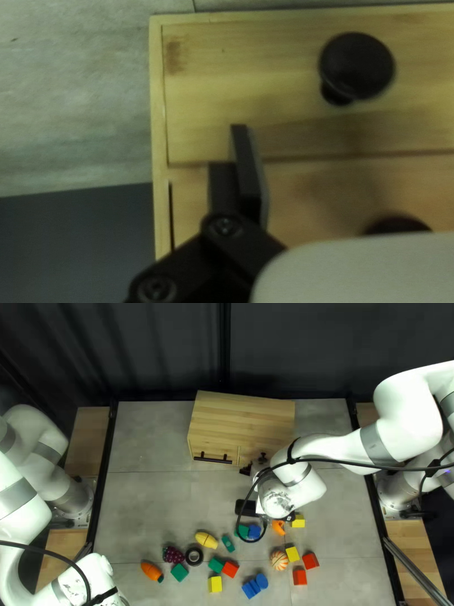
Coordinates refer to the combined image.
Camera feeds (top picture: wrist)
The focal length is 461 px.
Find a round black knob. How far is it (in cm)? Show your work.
Position in the image: (356, 66)
Opposite edges: (346, 33), (363, 100)
Apparent size = √((363 - 346)² + (100 - 33)²) = 69 px
Physical size ≈ 2.9 cm
Distance from the camera = focal length · physical size / apparent size = 461 · 2.9 / 69 = 19.4 cm
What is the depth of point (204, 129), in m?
0.194
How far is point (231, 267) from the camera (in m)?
0.099
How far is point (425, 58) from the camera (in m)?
0.206
